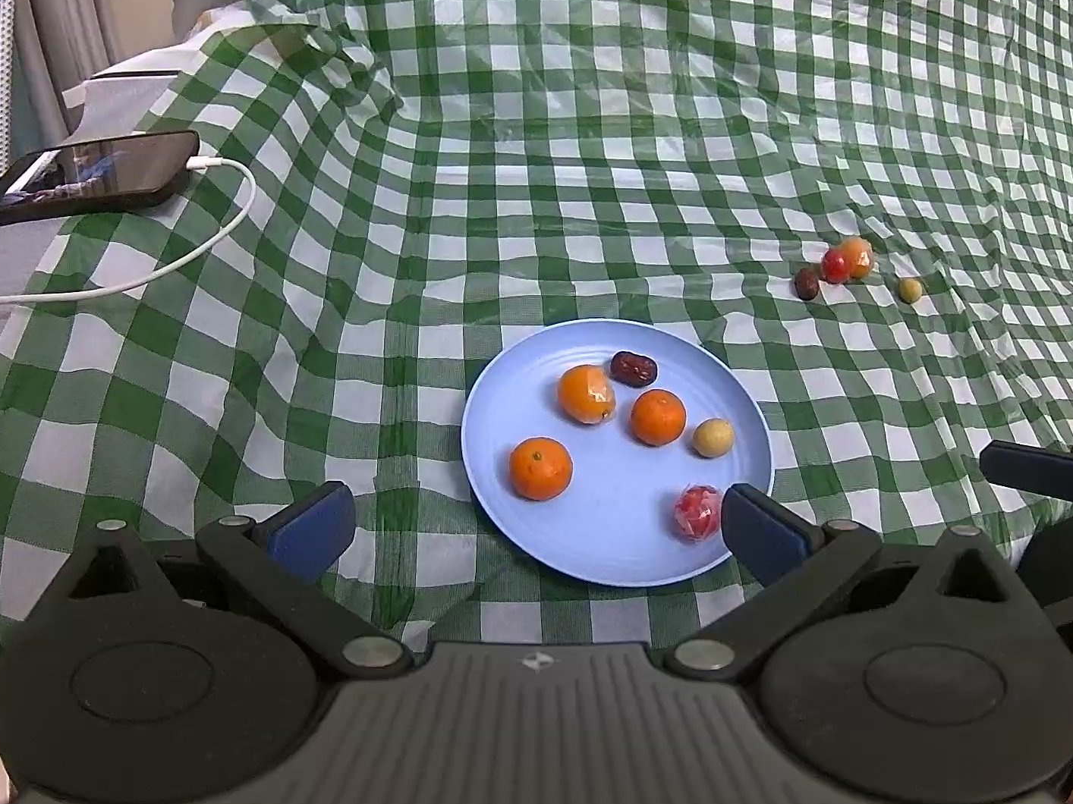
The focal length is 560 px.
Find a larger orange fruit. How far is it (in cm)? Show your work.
Location: (539, 466)
Endpoints: (509, 469), (572, 469)
Size in pixels = 572 − 509 = 63 px
True size ≈ 3.7 cm
Distance = focal length × true size ÷ size in pixels = 560 × 3.7 ÷ 63 = 32.9 cm
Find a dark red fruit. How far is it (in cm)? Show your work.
Location: (632, 369)
Endpoints: (610, 364), (656, 376)
Size in pixels = √((656 − 610)² + (376 − 364)²) = 48 px
True size ≈ 3.4 cm
Distance = focal length × true size ÷ size in pixels = 560 × 3.4 ÷ 48 = 39.7 cm
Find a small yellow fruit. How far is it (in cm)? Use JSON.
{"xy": [712, 438], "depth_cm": 35.2}
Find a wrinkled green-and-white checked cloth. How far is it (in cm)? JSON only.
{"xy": [522, 89], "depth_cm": 59.9}
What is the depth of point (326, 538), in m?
0.118
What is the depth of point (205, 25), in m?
0.454
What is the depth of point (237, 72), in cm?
38.9
